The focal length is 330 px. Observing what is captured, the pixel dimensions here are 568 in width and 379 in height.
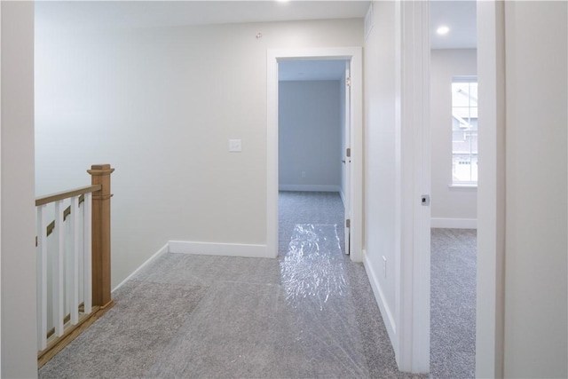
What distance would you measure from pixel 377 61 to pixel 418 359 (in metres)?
1.89

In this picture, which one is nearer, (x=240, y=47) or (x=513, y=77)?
(x=513, y=77)

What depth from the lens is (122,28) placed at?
328 cm

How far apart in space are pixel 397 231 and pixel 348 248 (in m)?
1.70

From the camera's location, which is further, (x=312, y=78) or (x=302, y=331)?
(x=312, y=78)

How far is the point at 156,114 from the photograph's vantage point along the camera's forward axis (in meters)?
3.30

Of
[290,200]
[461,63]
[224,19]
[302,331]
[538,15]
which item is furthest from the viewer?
[290,200]

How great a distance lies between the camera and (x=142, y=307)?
2176mm

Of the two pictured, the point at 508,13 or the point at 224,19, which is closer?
the point at 508,13

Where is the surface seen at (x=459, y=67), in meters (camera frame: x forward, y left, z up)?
(4.27, -2.29, 1.59)

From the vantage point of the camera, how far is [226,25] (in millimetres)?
3166

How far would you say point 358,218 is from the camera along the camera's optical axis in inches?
122

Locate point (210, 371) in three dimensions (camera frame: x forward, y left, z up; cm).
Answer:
(155, 35, -86)

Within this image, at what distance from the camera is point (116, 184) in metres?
3.39

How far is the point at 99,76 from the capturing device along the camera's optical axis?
11.0 ft

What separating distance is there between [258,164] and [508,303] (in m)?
2.65

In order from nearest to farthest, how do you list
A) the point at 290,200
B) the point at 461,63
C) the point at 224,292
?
the point at 224,292
the point at 461,63
the point at 290,200

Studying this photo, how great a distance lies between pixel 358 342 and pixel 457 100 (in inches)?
154

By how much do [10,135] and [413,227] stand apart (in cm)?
161

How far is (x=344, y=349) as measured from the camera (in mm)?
1718

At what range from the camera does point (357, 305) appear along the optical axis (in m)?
2.20

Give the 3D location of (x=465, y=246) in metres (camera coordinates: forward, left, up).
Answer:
(3.56, -1.98, -0.62)

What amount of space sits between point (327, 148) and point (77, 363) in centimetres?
681
